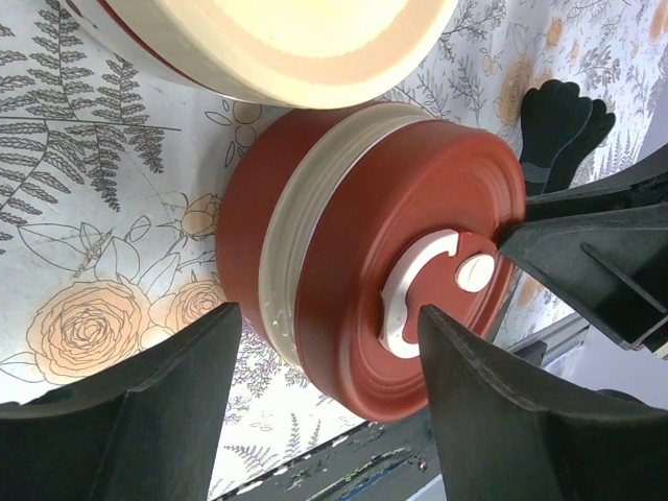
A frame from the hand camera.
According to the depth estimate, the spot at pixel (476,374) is 0.089 m from the camera.
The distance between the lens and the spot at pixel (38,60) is 0.123 m.
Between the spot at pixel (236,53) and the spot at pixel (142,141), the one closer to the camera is the spot at pixel (236,53).
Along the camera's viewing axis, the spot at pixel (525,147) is 0.316 m out.
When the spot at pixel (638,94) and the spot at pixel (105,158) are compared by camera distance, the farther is the spot at pixel (638,94).
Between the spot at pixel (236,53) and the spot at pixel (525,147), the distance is 0.274 m.
